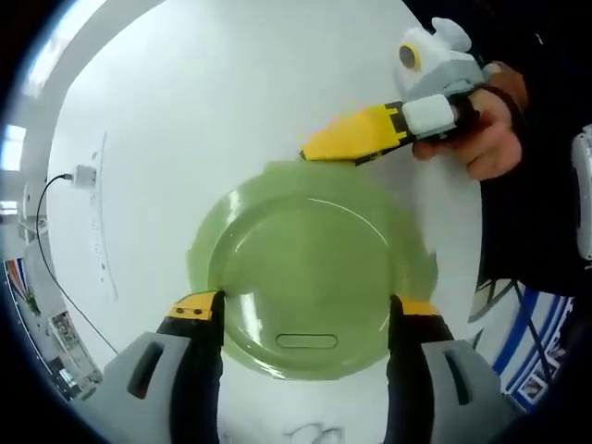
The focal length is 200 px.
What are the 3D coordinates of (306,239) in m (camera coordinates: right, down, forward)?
(0.002, 0.012, 0.099)

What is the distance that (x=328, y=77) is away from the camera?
179 millimetres

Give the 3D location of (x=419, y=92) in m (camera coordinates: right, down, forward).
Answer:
(0.142, -0.149, 0.171)

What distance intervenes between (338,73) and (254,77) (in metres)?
0.096

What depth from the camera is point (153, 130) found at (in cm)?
18.5

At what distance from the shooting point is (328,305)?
0.099 metres

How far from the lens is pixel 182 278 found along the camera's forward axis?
194mm

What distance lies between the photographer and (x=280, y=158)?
18.5cm

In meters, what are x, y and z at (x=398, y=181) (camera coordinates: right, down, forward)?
(0.099, -0.035, 0.184)

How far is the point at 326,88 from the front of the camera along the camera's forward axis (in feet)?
0.590

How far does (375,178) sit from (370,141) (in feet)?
0.284

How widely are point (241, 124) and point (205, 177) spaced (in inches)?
2.66

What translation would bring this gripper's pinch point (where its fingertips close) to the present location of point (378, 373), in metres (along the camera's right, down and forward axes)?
(0.113, 0.179, 0.074)

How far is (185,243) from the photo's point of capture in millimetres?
191

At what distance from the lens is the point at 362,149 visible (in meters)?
0.106

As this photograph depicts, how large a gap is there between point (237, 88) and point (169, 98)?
0.342 feet

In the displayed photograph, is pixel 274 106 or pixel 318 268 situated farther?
pixel 274 106

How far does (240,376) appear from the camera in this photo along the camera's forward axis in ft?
0.660

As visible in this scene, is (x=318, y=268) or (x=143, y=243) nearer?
(x=318, y=268)

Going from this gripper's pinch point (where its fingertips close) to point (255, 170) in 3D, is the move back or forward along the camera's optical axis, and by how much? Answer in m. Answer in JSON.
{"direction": "forward", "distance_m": 0.062}

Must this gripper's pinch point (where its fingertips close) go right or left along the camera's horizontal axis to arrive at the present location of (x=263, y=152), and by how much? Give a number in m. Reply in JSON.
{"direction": "left", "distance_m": 0.037}

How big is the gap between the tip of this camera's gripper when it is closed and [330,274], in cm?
3.7

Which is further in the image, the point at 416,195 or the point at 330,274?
the point at 416,195

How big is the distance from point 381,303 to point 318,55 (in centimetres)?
25.6

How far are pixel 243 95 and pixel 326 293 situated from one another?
0.209 m
